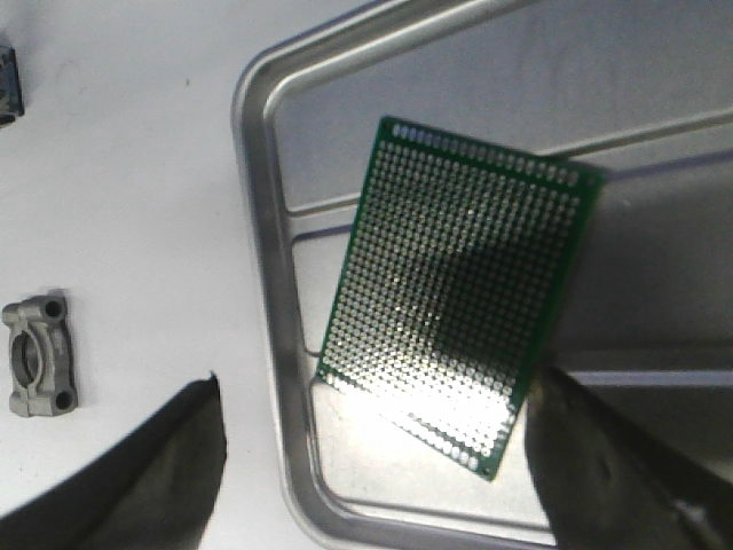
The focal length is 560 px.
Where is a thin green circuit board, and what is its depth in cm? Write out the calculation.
Position in the image: (466, 234)
Opposite edges: (396, 421), (493, 146)
Span in pixels = √((493 - 396)² + (421 - 146)²) = 292 px
Real span ≈ 7.8 cm
Distance = focal length · real span / span in pixels = 560 · 7.8 / 292 = 15.0 cm
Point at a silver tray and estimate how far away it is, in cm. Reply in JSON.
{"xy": [620, 86], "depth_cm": 12.0}
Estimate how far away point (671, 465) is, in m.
0.077
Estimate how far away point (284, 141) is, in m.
0.174
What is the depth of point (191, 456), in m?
0.098
